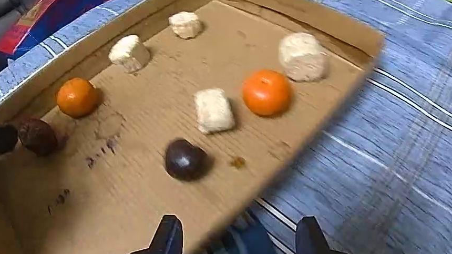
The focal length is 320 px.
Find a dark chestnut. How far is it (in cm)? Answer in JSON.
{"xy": [187, 162], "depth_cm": 19.3}
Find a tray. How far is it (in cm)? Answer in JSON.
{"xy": [62, 219], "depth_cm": 19.4}
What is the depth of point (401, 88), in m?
0.240
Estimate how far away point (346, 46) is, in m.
0.253
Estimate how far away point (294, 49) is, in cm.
23.3
